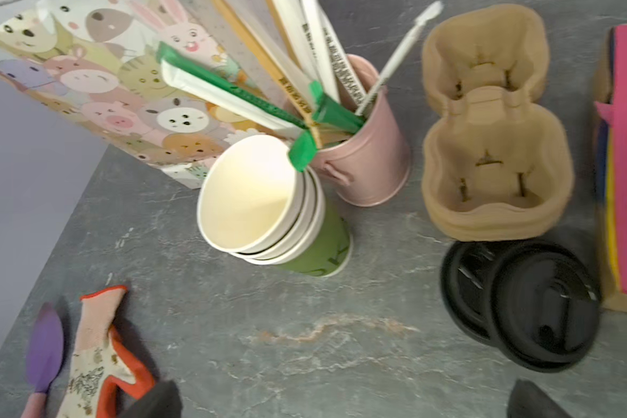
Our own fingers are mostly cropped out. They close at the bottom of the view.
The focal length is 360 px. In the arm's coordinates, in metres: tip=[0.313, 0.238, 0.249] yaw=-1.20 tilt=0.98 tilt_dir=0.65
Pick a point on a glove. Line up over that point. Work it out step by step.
Glove: pixel (108, 370)
Spot straight below the gripper: (453, 396)
Offset right in the image ~ -0.376 m
Offset up in the image ~ 0.022 m
Image right, in the arm's axes = (cos(yaw), sin(yaw)) = (cos(-1.20), sin(-1.20)) = (0.362, -0.932)
Image up, in the arm's axes = (-sin(yaw), cos(yaw)) = (0.932, 0.362)
Move = offset right * image right + offset up * image up = -0.376 * (0.362, -0.932) + 0.022 * (0.932, 0.362) = (-0.116, 0.358) m
Goal = tip + move = (0.313, 0.238) + (-0.116, 0.358) = (0.197, 0.596) m
Length of the move = sqrt((-0.116)**2 + 0.358**2) = 0.376 m
Already lined up (within 0.02 m)? 0.376 >= 0.02, so no
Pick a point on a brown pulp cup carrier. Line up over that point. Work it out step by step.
Brown pulp cup carrier: pixel (498, 177)
Spot straight below the gripper: (453, 396)
Offset right in the image ~ 0.064 m
Offset up in the image ~ 0.162 m
Image right, in the arm's axes = (cos(yaw), sin(yaw)) = (cos(-1.20), sin(-1.20)) = (0.362, -0.932)
Image up, in the arm's axes = (-sin(yaw), cos(yaw)) = (0.932, 0.362)
Move = offset right * image right + offset up * image up = 0.064 * (0.362, -0.932) + 0.162 * (0.932, 0.362) = (0.174, -0.001) m
Goal = tip + move = (0.313, 0.238) + (0.174, -0.001) = (0.487, 0.237) m
Length of the move = sqrt(0.174**2 + (-0.001)**2) = 0.174 m
Already lined up (within 0.02 m)? 0.174 >= 0.02, so no
